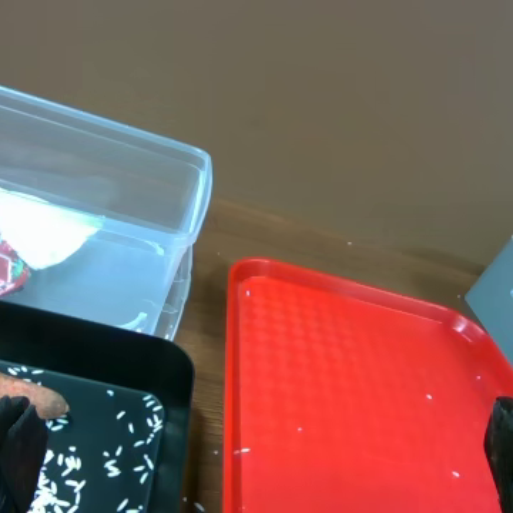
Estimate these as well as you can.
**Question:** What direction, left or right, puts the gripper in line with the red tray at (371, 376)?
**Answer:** right

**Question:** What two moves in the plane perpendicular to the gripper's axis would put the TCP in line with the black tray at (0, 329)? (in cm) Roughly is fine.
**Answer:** 16 centimeters to the left / 9 centimeters down

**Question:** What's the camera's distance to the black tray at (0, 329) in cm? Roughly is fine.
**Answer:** about 28 centimeters

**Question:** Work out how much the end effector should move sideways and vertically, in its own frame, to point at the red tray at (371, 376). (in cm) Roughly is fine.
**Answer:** 9 centimeters to the right / 19 centimeters down

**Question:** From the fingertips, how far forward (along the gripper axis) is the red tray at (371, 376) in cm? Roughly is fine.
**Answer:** about 24 centimeters

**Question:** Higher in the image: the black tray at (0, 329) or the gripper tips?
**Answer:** the black tray at (0, 329)

